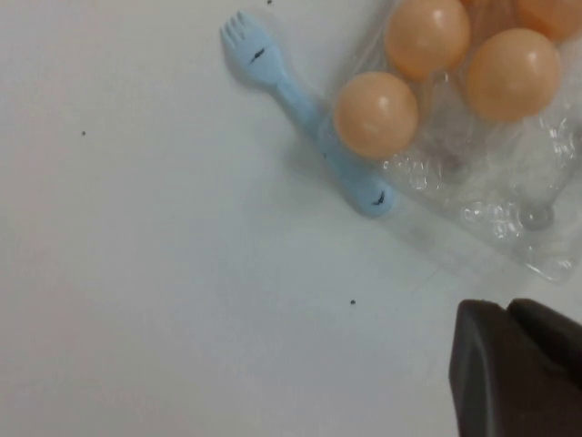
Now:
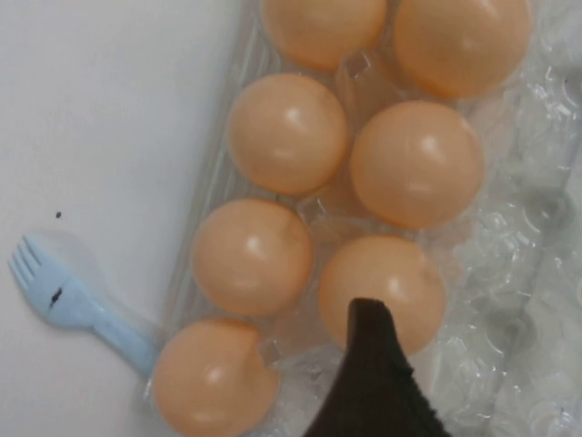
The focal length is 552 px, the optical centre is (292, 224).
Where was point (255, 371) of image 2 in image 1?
[410, 108]
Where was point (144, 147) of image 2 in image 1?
out of view
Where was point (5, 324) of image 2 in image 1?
[206, 75]
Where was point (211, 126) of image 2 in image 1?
out of view
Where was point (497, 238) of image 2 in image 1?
out of view
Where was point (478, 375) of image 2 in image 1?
[562, 167]
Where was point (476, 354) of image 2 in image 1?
[564, 151]
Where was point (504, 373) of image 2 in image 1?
[581, 168]
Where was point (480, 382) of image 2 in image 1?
[561, 172]
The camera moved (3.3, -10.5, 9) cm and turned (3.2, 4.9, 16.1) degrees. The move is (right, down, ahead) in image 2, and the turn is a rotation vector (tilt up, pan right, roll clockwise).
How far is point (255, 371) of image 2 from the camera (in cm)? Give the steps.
Match in image 1: (410, 108)
Lens distortion: small
Corrected for the turn = (410, 108) rotated by (-3.2, -4.9, -16.1) degrees = (329, 120)
Shift in y = 120 - 371 = -251 px
Pixels from centre = 120 - 224 = -104 px
Depth = (focal length * move down - pixels from centre * move ahead) / shift = (552 * (-10.5) - (-104) * 9) / (-251) = (-5796 - (-936)) / (-251) = -4860 / (-251) = 19.4 cm
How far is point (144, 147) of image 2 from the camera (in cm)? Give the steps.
Match in image 1: out of view, so can't triangulate
Depth ~ 26.3 cm
